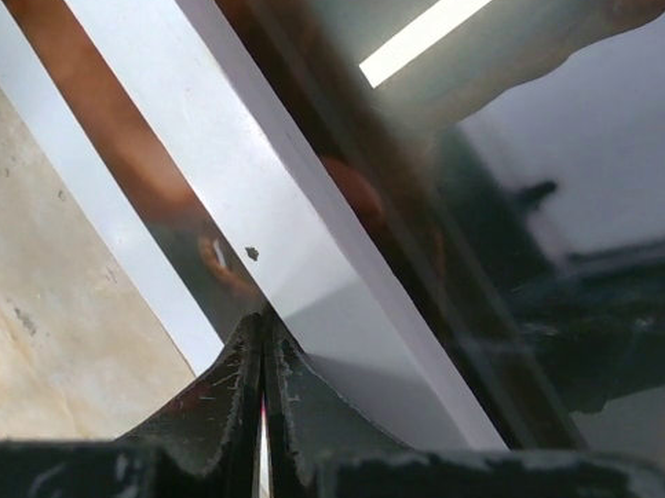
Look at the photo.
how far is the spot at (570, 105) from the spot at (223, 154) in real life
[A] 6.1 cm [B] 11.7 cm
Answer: [A]
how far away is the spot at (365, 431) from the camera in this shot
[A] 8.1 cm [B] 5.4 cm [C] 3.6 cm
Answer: [A]
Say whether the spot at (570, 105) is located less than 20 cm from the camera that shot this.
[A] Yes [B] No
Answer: [A]
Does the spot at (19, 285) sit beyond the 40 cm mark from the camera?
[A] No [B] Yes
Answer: [A]
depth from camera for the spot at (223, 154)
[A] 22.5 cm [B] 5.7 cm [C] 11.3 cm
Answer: [C]
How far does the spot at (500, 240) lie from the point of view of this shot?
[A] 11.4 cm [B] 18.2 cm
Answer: [A]
